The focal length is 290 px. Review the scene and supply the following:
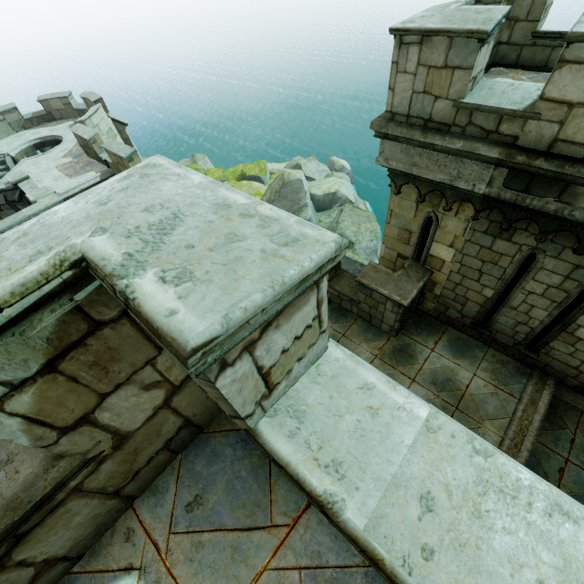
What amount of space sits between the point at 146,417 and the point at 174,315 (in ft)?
3.85

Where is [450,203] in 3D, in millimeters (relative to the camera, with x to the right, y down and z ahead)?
(2982, -1676, 5500)

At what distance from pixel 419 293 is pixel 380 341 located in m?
1.58

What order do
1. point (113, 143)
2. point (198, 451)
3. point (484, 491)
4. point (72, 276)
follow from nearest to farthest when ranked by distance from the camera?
point (72, 276) → point (484, 491) → point (198, 451) → point (113, 143)

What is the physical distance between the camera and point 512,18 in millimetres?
5680

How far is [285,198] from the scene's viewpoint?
84.5 feet

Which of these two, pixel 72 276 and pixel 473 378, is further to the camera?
pixel 473 378

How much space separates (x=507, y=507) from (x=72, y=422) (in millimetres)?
1800

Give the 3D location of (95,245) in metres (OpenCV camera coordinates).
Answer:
(-0.66, -0.16, 0.99)

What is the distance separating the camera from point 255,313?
817mm

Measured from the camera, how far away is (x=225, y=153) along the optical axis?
63.7m

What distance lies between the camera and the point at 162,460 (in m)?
1.93

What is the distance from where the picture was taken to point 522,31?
18.7 feet

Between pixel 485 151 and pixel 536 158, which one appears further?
pixel 485 151

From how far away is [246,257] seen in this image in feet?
3.09

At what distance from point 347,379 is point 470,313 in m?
6.75

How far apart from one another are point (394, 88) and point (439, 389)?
6.13 meters

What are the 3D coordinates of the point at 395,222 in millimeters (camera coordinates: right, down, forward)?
(2396, -1615, 6754)

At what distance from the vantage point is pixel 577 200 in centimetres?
409

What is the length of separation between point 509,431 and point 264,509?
6.40m

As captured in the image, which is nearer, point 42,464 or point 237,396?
point 237,396

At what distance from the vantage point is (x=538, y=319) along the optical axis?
19.3 feet

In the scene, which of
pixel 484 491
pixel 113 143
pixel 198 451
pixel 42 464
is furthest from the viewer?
pixel 113 143
